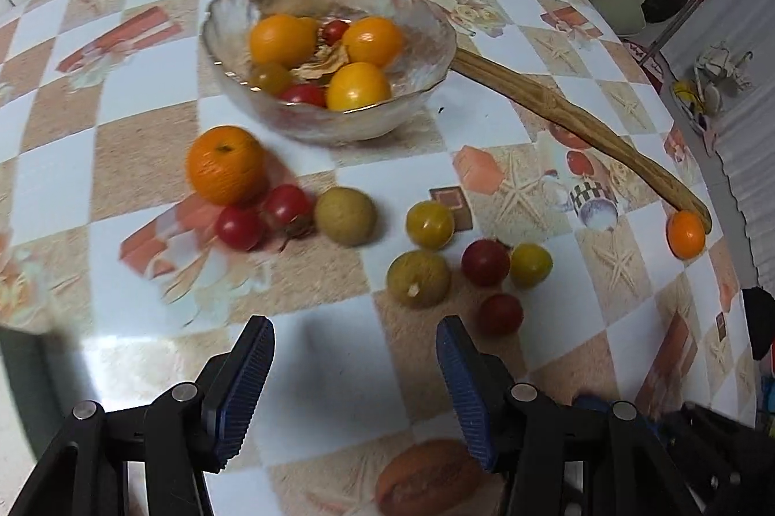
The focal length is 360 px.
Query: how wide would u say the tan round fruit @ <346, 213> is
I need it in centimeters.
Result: 2.6 cm.
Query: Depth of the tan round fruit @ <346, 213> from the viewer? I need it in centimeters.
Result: 14.5 cm.
